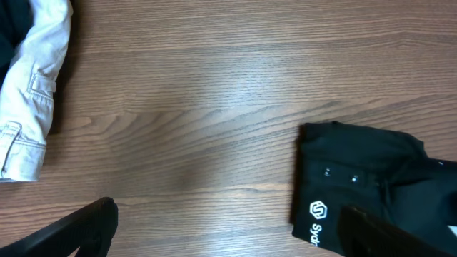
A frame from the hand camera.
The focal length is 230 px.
- If this photo were mirrored left to right, would the part of the cloth at <368, 170> end up on the left half?
= yes
- Which side edge of the image, left or right, would the white garment at <29, 82> reach if pushed sideways along the longest route out?
= right
